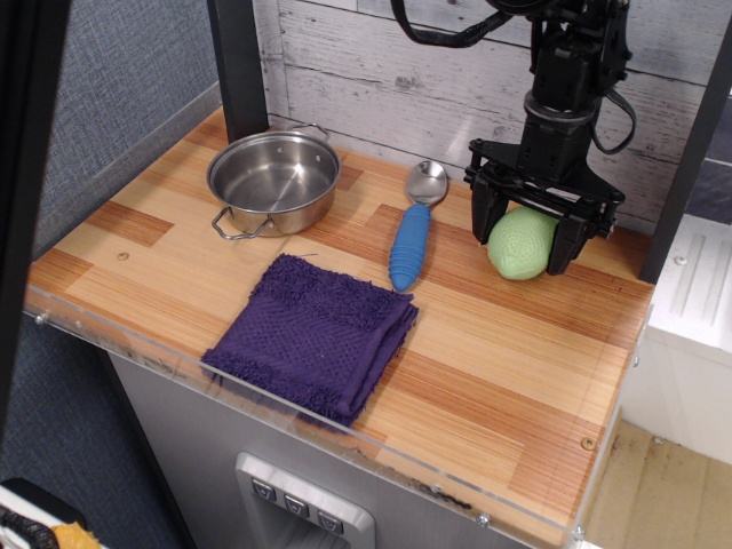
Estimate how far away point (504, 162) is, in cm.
43.6
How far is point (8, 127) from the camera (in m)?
0.14
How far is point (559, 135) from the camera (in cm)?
40.1
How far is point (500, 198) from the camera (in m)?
0.47
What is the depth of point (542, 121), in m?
0.39
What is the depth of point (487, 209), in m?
0.46
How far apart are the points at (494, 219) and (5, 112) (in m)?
0.37
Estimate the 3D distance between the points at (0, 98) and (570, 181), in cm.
34.7
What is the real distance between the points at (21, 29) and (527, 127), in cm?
32.4
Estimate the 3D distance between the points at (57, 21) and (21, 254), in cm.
5.1
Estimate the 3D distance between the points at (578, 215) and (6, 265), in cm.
34.0
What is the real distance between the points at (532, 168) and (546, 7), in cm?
13.9
